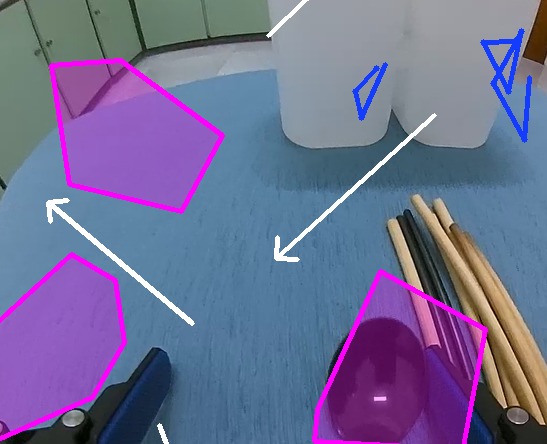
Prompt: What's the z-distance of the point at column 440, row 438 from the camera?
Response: Approx. 8.2 cm

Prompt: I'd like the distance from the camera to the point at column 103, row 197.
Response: Approx. 17.6 cm

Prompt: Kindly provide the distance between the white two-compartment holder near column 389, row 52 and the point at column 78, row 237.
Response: Approx. 18.9 cm

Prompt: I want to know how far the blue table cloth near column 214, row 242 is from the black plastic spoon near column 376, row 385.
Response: Approx. 9.3 cm

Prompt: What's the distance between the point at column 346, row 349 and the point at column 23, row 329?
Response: Approx. 15.6 cm

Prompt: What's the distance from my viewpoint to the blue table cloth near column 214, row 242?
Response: Approx. 14.6 cm

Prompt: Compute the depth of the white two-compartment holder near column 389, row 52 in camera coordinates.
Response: Approx. 13.8 cm

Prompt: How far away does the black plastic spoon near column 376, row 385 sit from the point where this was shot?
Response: Approx. 8.2 cm

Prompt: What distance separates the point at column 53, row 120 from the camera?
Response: Approx. 115.7 cm

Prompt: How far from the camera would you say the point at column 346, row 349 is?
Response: Approx. 9.4 cm

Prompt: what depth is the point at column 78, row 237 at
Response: Approx. 15.8 cm

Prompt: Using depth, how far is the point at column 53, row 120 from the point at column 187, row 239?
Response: Approx. 146.6 cm

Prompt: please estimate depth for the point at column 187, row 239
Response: Approx. 14.8 cm

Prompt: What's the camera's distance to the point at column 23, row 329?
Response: Approx. 12.3 cm

